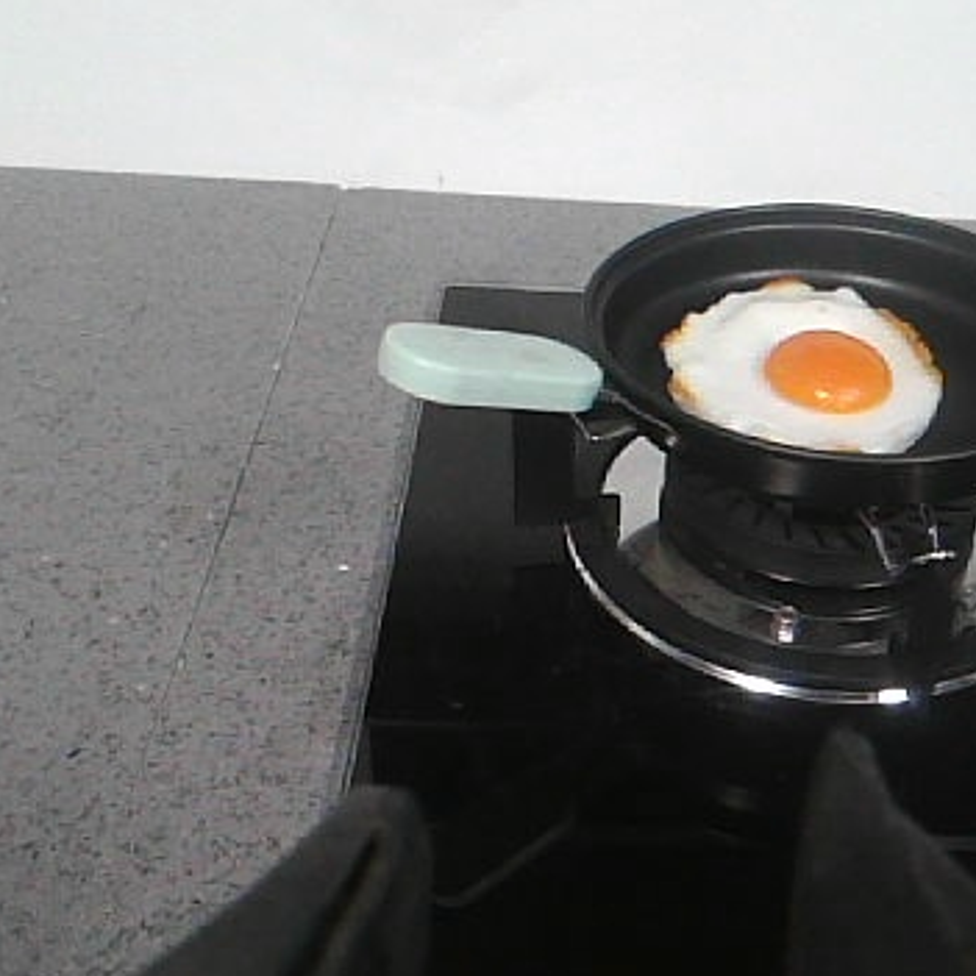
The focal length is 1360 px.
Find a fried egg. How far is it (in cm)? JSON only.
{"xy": [788, 360], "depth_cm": 43.4}
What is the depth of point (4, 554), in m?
0.463
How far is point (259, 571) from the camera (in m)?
0.464
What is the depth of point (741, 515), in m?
0.439
